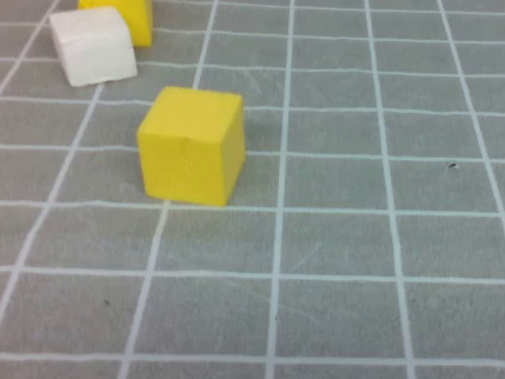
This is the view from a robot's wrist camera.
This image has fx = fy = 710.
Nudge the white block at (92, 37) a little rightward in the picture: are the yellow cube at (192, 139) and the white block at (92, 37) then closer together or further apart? closer together
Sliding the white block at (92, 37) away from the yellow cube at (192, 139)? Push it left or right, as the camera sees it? left
